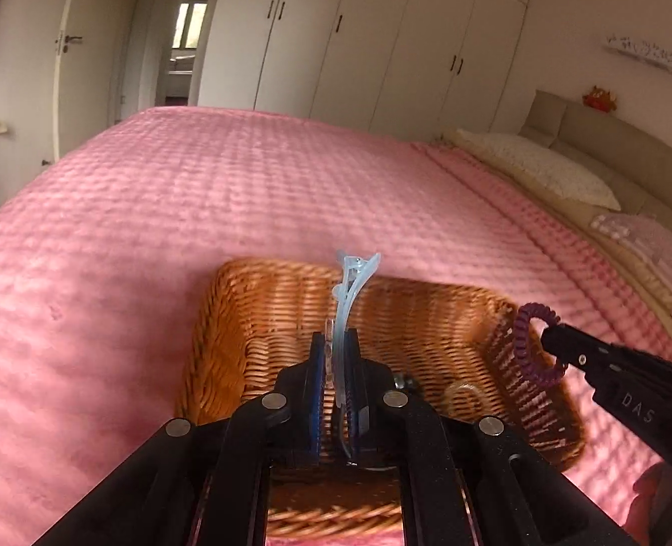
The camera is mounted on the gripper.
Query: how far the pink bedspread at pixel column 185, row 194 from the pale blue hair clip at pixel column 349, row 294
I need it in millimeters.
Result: roughly 375 mm
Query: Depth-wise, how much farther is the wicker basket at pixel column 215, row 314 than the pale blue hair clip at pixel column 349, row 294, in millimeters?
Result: roughly 45 mm
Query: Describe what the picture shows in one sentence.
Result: A black gripper holds a pale blue hair clip over a wicker basket on a bed with a pink bedspread, while a second black gripper at the right holds a purple coiled hair tie.
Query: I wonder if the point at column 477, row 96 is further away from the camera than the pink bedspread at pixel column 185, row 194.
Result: yes
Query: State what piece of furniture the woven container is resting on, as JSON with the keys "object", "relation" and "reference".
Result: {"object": "wicker basket", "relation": "on", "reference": "bed"}
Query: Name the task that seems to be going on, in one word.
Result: Sorting
